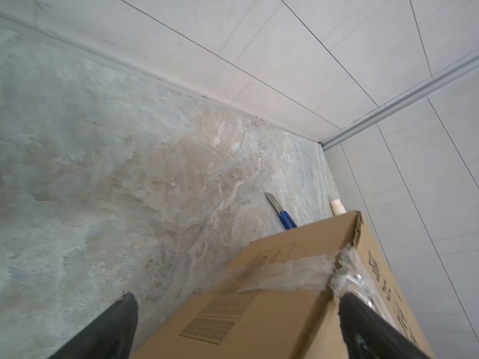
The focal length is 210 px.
<question>Does the blue-handled cutter lie closer than 27 cm to the tips of the claw?</question>
<answer>No.</answer>
